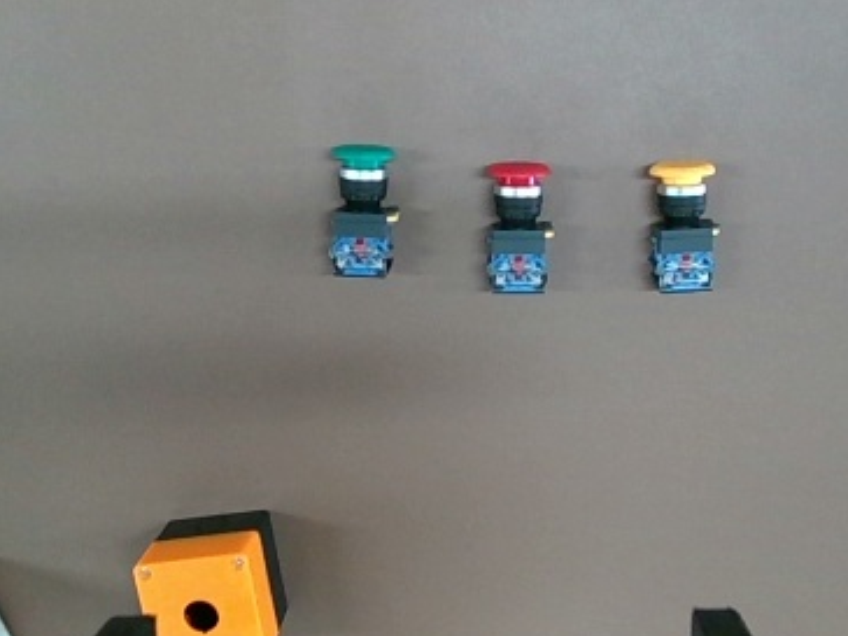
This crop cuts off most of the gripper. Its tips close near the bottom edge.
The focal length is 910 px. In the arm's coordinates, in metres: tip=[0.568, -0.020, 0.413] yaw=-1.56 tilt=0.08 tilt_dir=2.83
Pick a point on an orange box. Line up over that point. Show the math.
Orange box: at (208, 581)
Where the gripper would land: (478, 266)
Offset right in the picture ≈ -0.169 m
Offset up in the picture ≈ -0.187 m
Picture right, in the arm's axes = (cos(yaw), sin(yaw)) = (cos(-1.56), sin(-1.56)) = (0.011, -1.000)
Picture up, in the arm's axes = (-sin(yaw), cos(yaw)) = (1.000, 0.011)
Move = offset right × picture right + offset up × picture up = -0.169 × (0.011, -1.000) + (-0.187) × (1.000, 0.011) = (-0.189, 0.167) m
New position = tip + move = (0.568, -0.020) + (-0.189, 0.167) = (0.379, 0.147) m
Length of the move = √((-0.189)² + 0.167²) = 0.252 m
Already lined up (within 0.02 m)? 0.252 ≥ 0.02, so no
